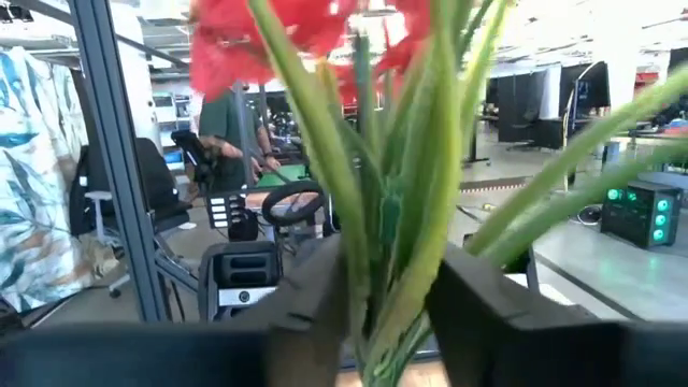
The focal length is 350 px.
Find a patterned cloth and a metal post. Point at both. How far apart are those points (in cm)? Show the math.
Patterned cloth: at (31, 184), depth ≈ 243.1 cm
Metal post: at (113, 161), depth ≈ 47.3 cm
Difference in the image plane ≈ 187.4 cm
Depth difference = 243.1 − 47.3 = 195.8 cm
Total distance = √(difference in the image plane² + depth difference²) = √(187.4² + 195.8²) = 271.0 cm
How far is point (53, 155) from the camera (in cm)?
256.8
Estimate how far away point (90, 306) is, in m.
2.54
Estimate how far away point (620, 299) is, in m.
2.08
